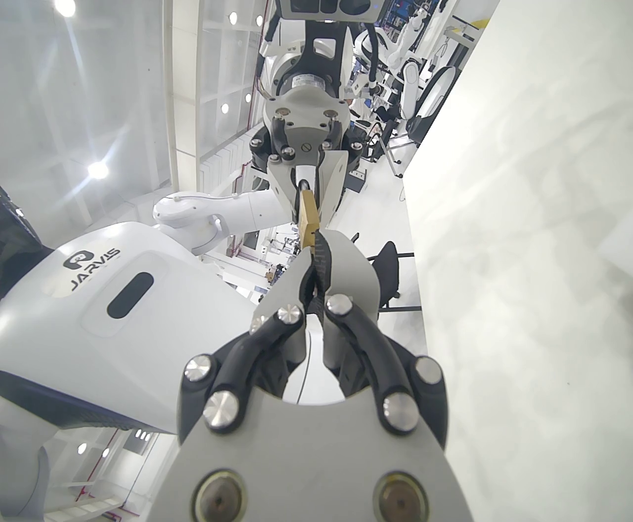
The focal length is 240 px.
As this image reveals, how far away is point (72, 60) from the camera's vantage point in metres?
2.094

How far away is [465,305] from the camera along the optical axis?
0.336m

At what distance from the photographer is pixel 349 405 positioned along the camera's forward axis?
60mm

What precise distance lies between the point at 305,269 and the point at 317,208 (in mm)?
59

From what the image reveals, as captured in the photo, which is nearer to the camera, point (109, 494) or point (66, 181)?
point (66, 181)

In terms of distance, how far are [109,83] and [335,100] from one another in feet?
12.613

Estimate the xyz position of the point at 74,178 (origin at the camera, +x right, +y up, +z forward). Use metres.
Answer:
(-2.921, 0.895, 2.658)

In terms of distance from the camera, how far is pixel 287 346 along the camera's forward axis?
79mm

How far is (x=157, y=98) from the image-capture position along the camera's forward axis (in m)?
3.191

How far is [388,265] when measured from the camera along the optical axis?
144.9 cm

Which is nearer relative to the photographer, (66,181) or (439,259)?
(439,259)

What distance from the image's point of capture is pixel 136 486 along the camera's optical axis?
12.783 feet

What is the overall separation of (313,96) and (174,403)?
0.377 m

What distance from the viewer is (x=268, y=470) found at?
0.049 m

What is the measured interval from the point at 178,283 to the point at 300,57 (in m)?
0.323

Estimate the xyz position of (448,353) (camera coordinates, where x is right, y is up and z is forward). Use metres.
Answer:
(0.191, -0.146, 0.335)

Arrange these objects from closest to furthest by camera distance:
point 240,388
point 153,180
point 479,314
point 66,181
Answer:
point 240,388
point 479,314
point 66,181
point 153,180

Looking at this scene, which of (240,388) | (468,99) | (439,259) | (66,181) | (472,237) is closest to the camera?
(240,388)

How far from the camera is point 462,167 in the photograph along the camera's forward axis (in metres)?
0.472

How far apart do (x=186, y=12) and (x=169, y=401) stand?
165.07 inches

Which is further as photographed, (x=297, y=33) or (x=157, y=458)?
(x=157, y=458)

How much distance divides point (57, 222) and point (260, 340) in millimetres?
4118

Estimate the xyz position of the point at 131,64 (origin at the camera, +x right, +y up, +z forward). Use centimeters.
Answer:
(-226.3, 229.5, 265.9)
